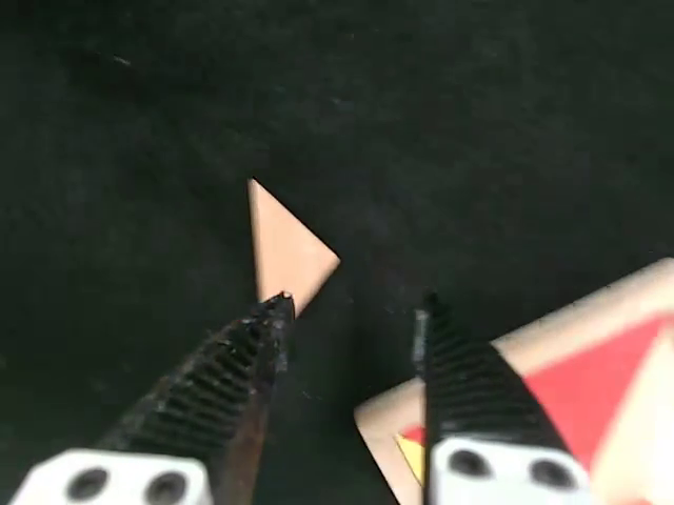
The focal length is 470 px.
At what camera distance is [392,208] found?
15.1 cm

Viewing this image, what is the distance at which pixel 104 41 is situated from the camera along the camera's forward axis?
0.459 feet

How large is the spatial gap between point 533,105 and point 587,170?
0.028 meters

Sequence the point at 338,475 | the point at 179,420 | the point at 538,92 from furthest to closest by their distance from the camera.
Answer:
the point at 338,475 → the point at 538,92 → the point at 179,420

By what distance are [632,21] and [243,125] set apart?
117 mm

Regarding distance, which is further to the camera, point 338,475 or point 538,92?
point 338,475

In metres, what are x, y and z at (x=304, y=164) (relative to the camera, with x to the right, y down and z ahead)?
(-0.014, -0.028, 0.148)

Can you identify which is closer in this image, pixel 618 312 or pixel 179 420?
pixel 179 420

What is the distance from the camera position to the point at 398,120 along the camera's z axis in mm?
144

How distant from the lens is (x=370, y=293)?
6.16 inches

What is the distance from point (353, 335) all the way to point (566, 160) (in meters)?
0.087

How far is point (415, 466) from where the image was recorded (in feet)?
0.538

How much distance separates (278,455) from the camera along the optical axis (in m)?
0.168

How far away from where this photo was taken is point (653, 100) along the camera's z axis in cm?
14.3

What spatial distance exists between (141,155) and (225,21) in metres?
0.047

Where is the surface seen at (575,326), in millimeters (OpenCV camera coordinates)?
(74, 24, 155)

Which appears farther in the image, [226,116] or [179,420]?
[226,116]

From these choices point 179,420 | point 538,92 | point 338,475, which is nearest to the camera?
point 179,420

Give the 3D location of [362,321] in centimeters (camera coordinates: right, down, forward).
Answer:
(0.5, 2.3, 15.8)

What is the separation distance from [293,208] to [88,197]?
6.3 cm

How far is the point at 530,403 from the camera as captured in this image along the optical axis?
0.088 m

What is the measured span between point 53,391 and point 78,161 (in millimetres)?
76

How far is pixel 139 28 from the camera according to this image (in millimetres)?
140
